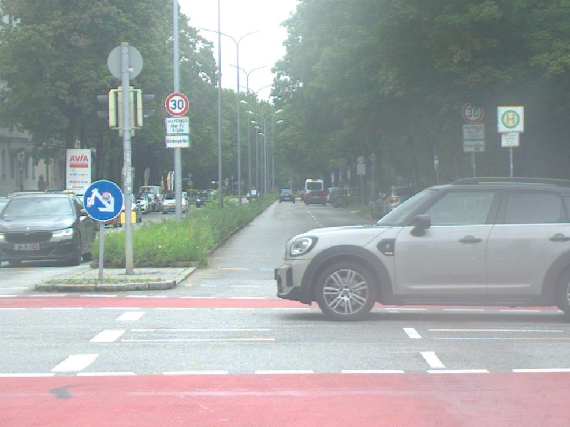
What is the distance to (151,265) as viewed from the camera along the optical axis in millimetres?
33614

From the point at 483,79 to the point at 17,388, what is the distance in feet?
109

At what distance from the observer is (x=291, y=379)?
15.6 metres

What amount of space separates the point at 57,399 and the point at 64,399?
2.9 inches

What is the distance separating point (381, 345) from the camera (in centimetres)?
1866

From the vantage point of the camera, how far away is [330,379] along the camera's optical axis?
51.2ft

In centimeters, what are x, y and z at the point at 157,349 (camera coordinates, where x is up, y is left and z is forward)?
(-127, 120, 1863)

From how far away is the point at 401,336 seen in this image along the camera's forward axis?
19923mm

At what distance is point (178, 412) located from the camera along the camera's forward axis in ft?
43.9

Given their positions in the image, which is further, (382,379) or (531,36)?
(531,36)

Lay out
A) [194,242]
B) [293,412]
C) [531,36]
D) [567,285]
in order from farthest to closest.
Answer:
[531,36] → [194,242] → [567,285] → [293,412]

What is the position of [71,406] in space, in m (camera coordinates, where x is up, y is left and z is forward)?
(-1.33, 1.48, 13.76)

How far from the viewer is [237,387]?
589 inches

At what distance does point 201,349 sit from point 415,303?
13.2 feet

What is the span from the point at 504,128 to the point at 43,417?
137ft

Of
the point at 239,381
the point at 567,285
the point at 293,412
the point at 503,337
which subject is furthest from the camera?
the point at 567,285

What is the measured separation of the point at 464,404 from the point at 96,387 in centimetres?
296

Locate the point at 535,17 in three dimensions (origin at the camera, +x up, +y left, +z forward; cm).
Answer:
(456, -584, 4613)

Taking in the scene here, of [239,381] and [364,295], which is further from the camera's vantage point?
[364,295]

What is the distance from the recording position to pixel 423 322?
21587mm

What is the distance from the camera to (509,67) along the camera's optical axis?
46.8m

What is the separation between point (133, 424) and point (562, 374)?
184 inches

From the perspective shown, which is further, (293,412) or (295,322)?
(295,322)
